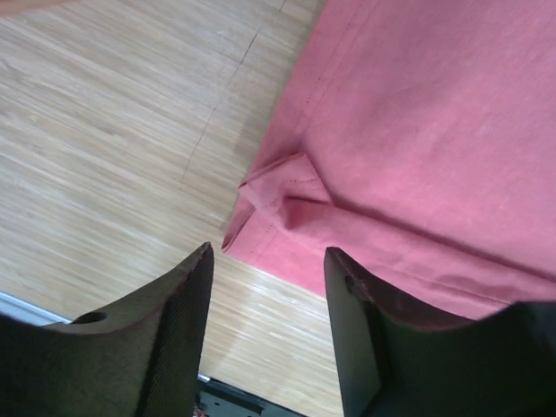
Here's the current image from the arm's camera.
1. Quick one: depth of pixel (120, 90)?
19.4 cm.
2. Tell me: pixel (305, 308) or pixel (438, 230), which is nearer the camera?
Pixel (438, 230).
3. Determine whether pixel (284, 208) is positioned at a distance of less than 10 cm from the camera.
No.
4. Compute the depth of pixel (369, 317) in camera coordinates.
8.3 cm.
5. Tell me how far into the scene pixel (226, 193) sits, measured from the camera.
22.2 cm.
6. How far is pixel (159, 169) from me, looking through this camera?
22.2 cm.
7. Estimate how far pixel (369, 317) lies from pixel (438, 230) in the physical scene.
14.5 cm.
